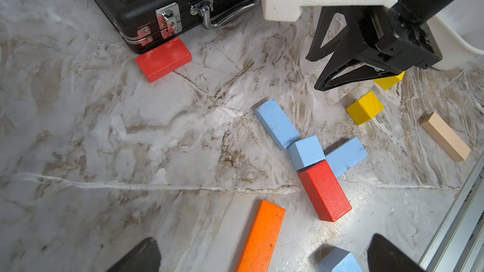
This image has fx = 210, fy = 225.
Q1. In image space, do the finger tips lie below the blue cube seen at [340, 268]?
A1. No.

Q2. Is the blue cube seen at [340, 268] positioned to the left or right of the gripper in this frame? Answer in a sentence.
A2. The side of the gripper that the blue cube seen at [340, 268] is on is the right.

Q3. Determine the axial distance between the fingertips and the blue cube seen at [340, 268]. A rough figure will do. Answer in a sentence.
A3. The forward offset of the blue cube seen at [340, 268] from the gripper's fingertips along the gripper's axis is 69 mm.

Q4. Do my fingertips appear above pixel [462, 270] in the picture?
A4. Yes.

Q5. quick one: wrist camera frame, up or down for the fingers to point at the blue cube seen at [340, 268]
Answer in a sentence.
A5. To be aimed dead at the blue cube seen at [340, 268], I should move in my camera view down.

